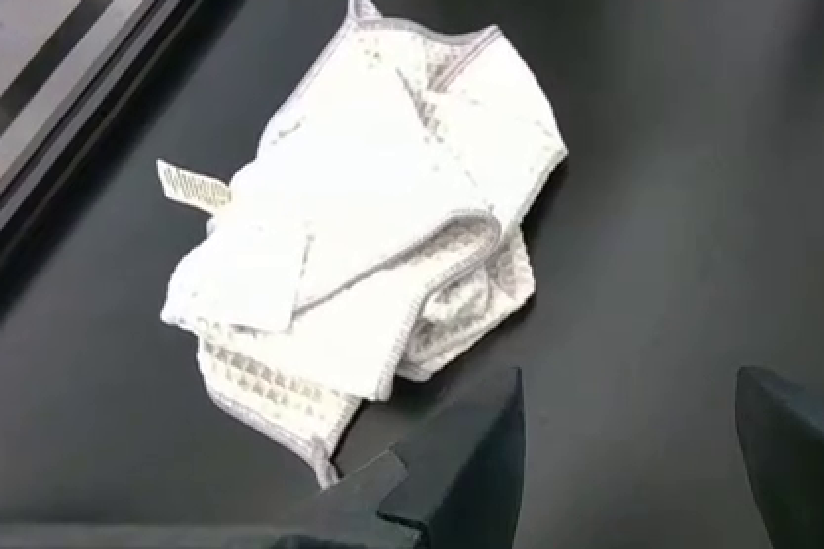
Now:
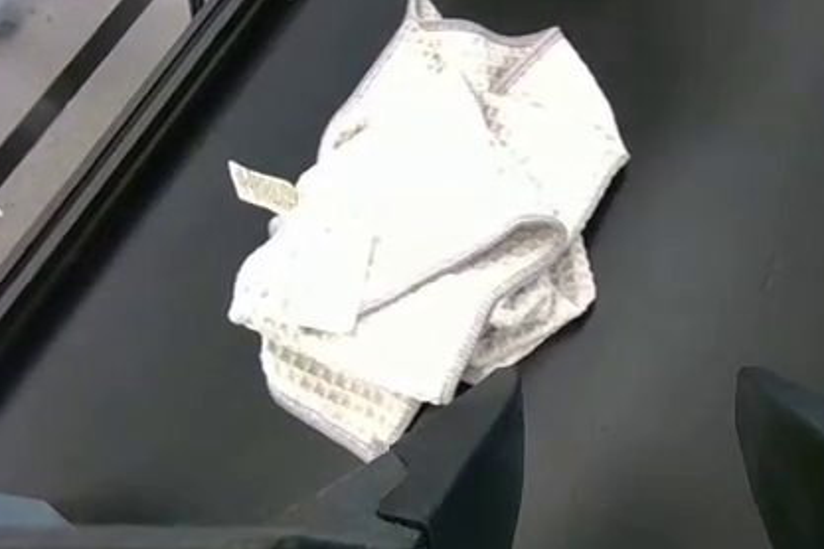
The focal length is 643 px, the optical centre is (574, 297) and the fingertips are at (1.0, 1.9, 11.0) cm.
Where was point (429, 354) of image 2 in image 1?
[365, 350]
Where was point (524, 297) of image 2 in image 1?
[458, 291]
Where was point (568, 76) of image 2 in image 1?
[507, 73]
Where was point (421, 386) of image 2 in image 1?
[359, 382]
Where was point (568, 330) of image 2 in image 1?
[509, 325]
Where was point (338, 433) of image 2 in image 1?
[278, 432]
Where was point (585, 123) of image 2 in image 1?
[524, 119]
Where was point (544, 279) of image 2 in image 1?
[479, 273]
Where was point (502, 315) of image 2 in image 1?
[435, 309]
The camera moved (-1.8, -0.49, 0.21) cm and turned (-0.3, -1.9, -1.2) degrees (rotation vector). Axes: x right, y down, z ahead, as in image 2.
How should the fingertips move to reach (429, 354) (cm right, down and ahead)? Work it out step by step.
Match in image 1: (365, 350)
Lens distortion: small
Without the rotation = (365, 350) rotated by (0.3, 1.9, 1.2) degrees = (387, 342)
Disparity in x = 387 - 429 = -42 px
Pixels from centre = 387 - 574 = -187 px
Depth = (focal length * move right - pixels from centre * move ahead) / disparity = (643 * (-1.8) - (-187) * 0.21) / (-42) = (-1157.4 - (-39.27)) / (-42) = -1118.13 / (-42) = 26.6 cm
Right of the camera = (x - centre x) * depth / focal length = (429 - 574) * 26.6 / 643 = -6.0 cm
Down from the camera = (y - centre y) * depth / focal length = (354 - 297) * 26.6 / 643 = 2.4 cm
Offset = (right, down, depth) - fingertips = (-6.0, 2.4, 26.6) - (1.0, 1.9, 11.0) = (-7.0, 0.5, 15.6) cm
Is that point where the fingertips would close? no
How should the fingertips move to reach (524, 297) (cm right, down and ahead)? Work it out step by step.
Match in image 1: (458, 291)
Lens distortion: small
Without the rotation = (458, 291) rotated by (0.3, 1.9, 1.2) degrees = (480, 285)
Disparity in x = 480 - 524 = -44 px
Pixels from centre = 480 - 574 = -94 px
Depth = (focal length * move right - pixels from centre * move ahead) / disparity = (643 * (-1.8) - (-94) * 0.21) / (-44) = (-1157.4 - (-19.74)) / (-44) = -1137.66 / (-44) = 25.9 cm
Right of the camera = (x - centre x) * depth / focal length = (524 - 574) * 25.9 / 643 = -2.0 cm
Down from the camera = (y - centre y) * depth / focal length = (297 - 297) * 25.9 / 643 = 0.0 cm
Offset = (right, down, depth) - fingertips = (-2.0, 0.0, 25.9) - (1.0, 1.9, 11.0) = (-3.0, -1.9, 14.9) cm
Is that point where the fingertips would close? no
